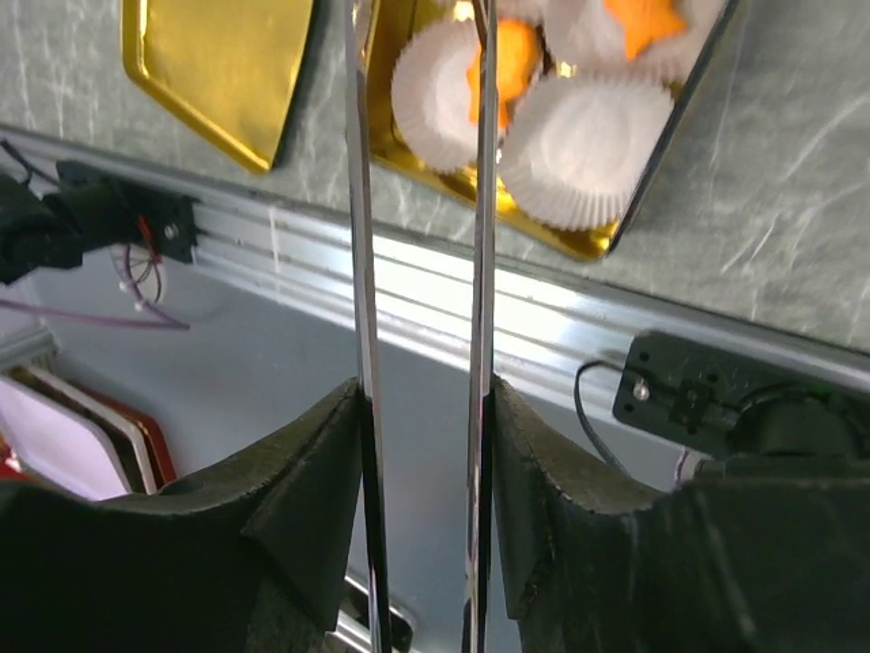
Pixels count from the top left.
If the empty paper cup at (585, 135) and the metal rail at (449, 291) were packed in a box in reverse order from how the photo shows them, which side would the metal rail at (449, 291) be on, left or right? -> right
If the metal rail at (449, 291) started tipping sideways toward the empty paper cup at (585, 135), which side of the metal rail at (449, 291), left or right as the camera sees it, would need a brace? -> right
